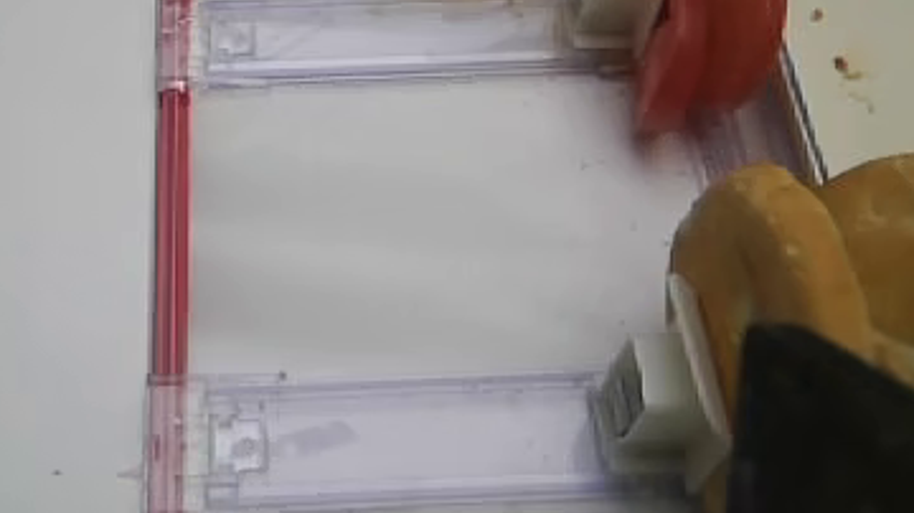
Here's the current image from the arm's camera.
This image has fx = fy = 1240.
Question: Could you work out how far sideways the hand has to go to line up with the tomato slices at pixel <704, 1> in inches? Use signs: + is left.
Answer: -4.8

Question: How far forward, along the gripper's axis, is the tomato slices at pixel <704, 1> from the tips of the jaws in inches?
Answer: 9.5

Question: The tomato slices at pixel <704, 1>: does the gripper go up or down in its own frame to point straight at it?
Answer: down

